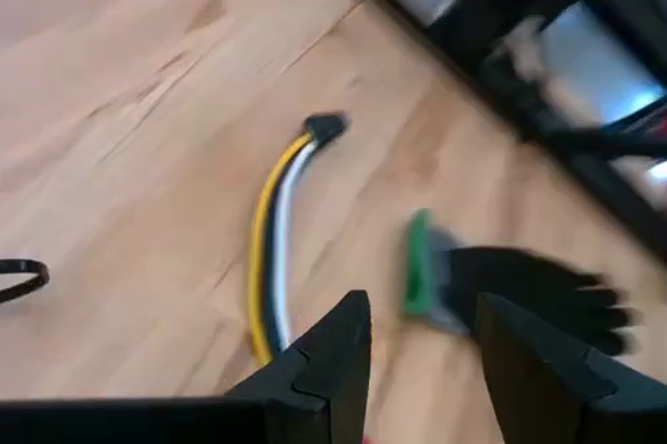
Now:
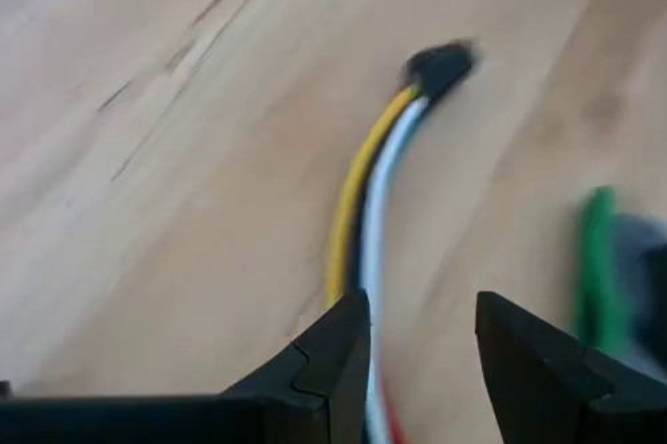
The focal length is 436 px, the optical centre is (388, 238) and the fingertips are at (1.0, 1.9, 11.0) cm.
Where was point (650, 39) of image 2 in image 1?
[453, 130]
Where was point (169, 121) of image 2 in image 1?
[139, 133]
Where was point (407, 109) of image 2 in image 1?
[303, 148]
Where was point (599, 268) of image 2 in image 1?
[419, 257]
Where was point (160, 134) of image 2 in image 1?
[132, 141]
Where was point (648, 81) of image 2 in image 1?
[452, 155]
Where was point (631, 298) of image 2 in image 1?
[437, 276]
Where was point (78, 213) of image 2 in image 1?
[68, 186]
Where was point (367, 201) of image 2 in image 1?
[277, 202]
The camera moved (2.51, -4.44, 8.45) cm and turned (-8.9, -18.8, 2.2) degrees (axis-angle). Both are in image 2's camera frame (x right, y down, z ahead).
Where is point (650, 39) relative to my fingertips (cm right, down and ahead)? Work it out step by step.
Same point in image 1: (453, 130)
Lens distortion: small, but the shift is too small to rely on once the turn is undone
Depth ≈ 23.5 cm
Right of the camera ≈ 14.3 cm
Down from the camera ≈ -10.9 cm
From the fingertips = (right, down, depth) - fingertips = (14.3, -10.9, 23.5) - (1.0, 1.9, 11.0) = (13.3, -12.8, 12.5) cm
Between the fingers? no
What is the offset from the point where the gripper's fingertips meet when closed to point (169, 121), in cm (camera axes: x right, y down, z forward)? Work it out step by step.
Same point in image 1: (139, 133)
Lens distortion: small
Without the rotation = (139, 133) rotated by (8.9, 18.8, -2.2) degrees = (293, 82)
Parallax in x = 293 - 169 = 124 px
Pixels from centre = 293 - 388 = -95 px
Depth = (focal length * move right - pixels from centre * move ahead) / parallax = (436 * 2.51 - (-95) * 8.45) / 124 = (1094.36 - (-802.75)) / 124 = 1897.11 / 124 = 15.3 cm
Right of the camera = (x - centre x) * depth / focal length = (169 - 388) * 15.3 / 436 = -7.7 cm
Down from the camera = (y - centre y) * depth / focal length = (121 - 238) * 15.3 / 436 = -4.1 cm
From the fingertips = (right, down, depth) - fingertips = (-7.7, -4.1, 15.3) - (1.0, 1.9, 11.0) = (-8.7, -6.0, 4.3) cm
Between the fingers? no
